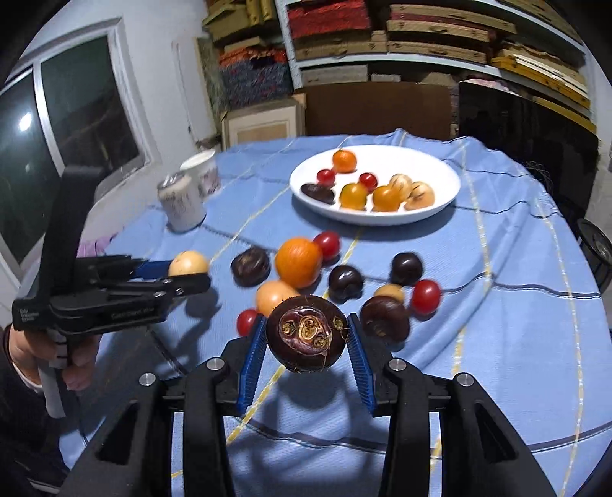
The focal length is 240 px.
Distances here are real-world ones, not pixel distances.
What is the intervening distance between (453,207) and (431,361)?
237mm

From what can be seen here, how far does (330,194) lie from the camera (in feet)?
0.976

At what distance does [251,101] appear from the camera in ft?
4.411

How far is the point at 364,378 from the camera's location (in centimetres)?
7.4

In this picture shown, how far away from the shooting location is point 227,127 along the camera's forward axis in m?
1.392

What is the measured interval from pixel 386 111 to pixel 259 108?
31.00 inches

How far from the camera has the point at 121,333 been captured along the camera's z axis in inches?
8.50

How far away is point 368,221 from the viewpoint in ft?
0.835

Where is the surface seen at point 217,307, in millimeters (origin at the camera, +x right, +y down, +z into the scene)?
(-93, 49, 229)

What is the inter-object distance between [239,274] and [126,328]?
5.32 inches

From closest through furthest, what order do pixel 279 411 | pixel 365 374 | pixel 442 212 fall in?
1. pixel 365 374
2. pixel 279 411
3. pixel 442 212

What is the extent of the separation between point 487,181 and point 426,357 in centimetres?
37.8

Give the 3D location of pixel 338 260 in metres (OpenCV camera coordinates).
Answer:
(0.033, 0.000, 0.250)

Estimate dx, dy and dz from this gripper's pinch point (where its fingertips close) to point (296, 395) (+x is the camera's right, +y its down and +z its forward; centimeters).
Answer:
(-1.0, 6.4, 2.6)

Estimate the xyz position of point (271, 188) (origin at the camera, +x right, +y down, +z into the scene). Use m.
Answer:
(-0.064, -0.129, 0.406)

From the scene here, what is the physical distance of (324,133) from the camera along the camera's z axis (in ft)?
4.069

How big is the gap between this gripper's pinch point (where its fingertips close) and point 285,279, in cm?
8.4

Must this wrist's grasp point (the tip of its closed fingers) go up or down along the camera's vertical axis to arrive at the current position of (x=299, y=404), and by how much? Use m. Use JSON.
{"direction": "down", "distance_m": 0.069}

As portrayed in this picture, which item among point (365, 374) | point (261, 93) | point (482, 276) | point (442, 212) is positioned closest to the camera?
point (365, 374)

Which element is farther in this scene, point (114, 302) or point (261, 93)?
point (261, 93)

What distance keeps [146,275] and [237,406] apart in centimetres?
19.0

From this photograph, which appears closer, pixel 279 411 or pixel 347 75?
pixel 279 411

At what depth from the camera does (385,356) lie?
0.082m

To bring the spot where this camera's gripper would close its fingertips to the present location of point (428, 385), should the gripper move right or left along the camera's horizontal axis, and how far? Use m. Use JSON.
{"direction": "right", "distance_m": 0.041}

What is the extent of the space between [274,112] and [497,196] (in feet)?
4.379

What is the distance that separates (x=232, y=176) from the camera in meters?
0.493

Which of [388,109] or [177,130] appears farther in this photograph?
[177,130]
